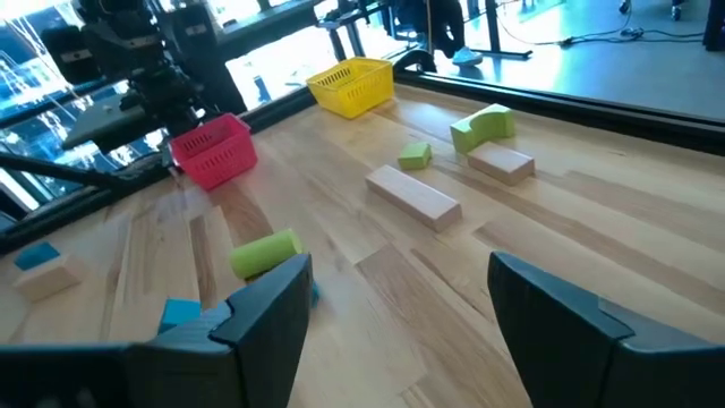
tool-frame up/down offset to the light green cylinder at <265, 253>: Down by 10.3 centimeters
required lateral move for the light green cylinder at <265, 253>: Left
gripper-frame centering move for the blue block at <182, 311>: Left by 17.2 centimeters / down by 14.1 centimeters
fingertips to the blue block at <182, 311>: 27.8 centimeters
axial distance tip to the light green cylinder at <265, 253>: 20.0 centimeters
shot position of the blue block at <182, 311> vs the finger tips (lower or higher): Lower
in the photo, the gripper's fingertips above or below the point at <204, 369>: Above
